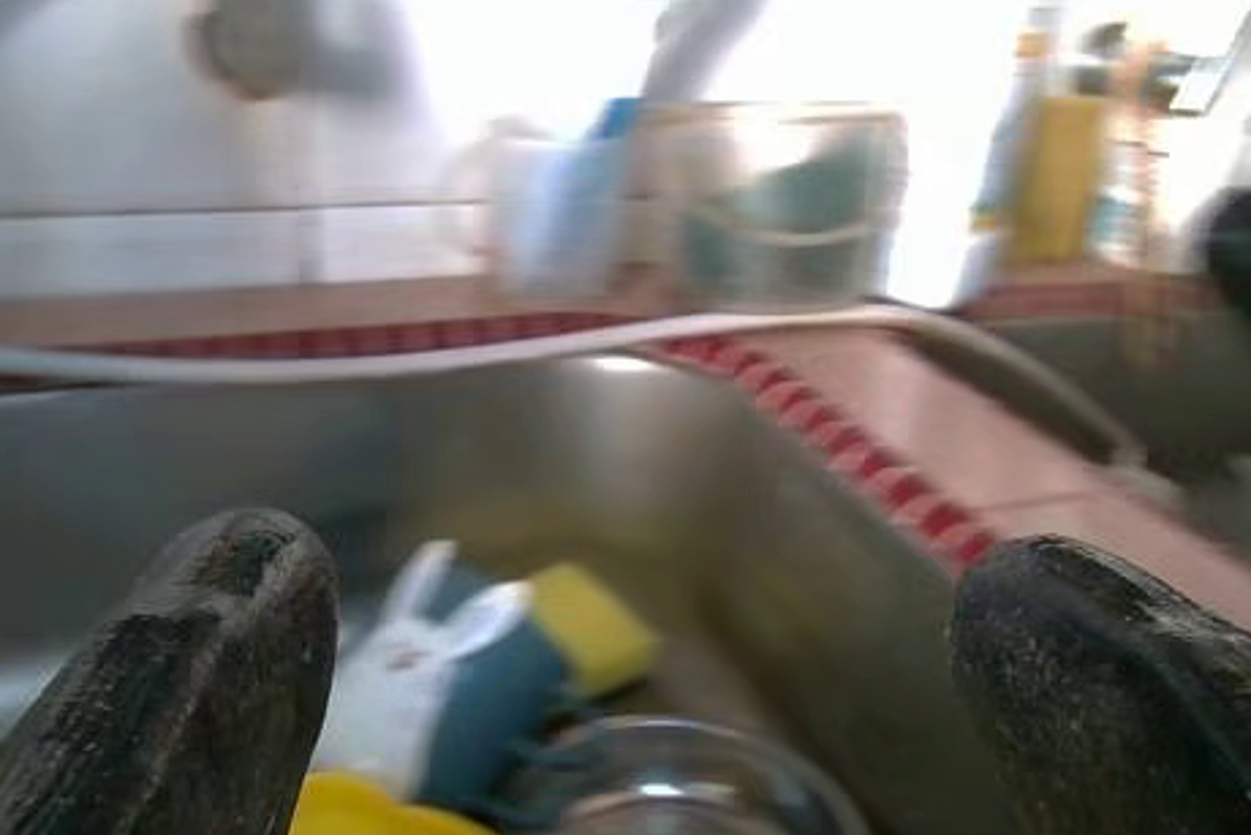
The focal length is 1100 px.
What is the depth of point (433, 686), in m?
0.404
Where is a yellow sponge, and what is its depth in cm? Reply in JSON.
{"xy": [594, 626], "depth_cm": 51.6}
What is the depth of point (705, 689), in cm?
50.4
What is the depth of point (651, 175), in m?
0.495
